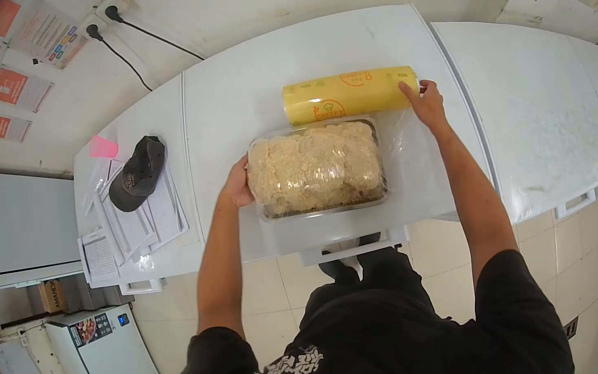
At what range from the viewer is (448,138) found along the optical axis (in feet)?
1.31

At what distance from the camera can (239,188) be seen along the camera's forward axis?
0.54 meters

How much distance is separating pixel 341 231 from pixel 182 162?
20.34 inches

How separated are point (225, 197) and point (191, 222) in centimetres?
25.5

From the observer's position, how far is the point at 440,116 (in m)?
0.43

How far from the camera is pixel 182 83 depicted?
2.479 feet

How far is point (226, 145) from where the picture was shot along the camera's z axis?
26.97 inches

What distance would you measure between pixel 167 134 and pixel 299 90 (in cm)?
48.4

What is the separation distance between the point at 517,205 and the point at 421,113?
424 mm

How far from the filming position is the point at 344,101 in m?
0.53

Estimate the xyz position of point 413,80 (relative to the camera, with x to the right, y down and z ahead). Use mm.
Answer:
(249, -246, 482)

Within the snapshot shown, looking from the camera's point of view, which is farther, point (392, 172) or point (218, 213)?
point (392, 172)

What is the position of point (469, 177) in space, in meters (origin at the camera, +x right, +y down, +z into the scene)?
(0.287, -0.022, 0.354)

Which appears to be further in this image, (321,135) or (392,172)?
(392,172)

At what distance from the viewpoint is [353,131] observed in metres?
0.49

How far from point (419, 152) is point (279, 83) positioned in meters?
0.42

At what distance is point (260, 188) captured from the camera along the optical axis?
0.52 meters

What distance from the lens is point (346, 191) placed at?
0.55 meters

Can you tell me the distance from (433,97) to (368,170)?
222 mm

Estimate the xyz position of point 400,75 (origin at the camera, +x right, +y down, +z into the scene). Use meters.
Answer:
(0.221, -0.257, 0.493)
